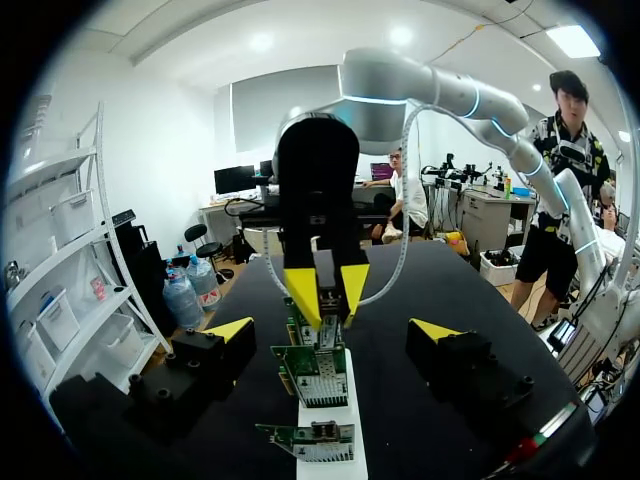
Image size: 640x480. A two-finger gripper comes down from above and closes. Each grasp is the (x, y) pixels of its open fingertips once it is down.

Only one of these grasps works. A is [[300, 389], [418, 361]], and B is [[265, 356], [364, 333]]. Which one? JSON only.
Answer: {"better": "B", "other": "misses"}

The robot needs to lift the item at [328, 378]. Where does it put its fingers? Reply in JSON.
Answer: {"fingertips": [[267, 357], [361, 329]]}

